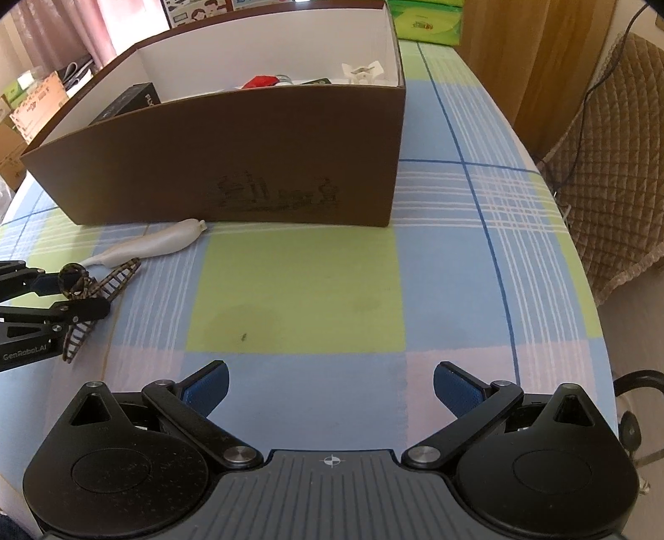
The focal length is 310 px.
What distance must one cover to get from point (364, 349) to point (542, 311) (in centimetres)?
13.5

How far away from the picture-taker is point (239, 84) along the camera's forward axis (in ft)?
1.204

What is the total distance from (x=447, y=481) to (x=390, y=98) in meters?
0.156

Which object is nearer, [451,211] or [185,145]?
[185,145]

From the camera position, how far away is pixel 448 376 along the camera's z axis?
0.372ft

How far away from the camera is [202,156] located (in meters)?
0.185

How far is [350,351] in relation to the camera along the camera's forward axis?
0.189 metres

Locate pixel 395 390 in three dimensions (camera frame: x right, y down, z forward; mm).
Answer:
(38, 71, 174)

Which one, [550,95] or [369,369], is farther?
[550,95]

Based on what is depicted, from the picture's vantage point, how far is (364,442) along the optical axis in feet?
0.521

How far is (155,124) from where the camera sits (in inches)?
6.23

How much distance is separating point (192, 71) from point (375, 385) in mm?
444

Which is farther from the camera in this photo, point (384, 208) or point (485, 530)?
point (384, 208)

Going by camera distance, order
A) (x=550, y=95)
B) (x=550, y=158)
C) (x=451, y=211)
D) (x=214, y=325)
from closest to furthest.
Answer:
1. (x=214, y=325)
2. (x=451, y=211)
3. (x=550, y=95)
4. (x=550, y=158)

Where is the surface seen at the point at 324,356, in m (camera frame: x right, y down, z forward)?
(-0.005, 0.053, 0.188)

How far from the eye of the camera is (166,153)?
0.181m

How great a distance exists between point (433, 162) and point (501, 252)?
0.349 ft

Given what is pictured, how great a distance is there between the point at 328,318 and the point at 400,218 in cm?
9.8

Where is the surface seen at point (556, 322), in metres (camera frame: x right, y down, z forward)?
(0.164, 0.036, 0.184)

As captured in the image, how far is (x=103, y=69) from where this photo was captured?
0.825 ft

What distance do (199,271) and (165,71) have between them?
1.104ft

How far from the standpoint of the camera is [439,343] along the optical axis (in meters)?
0.186

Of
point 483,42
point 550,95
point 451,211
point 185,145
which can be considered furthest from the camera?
point 550,95
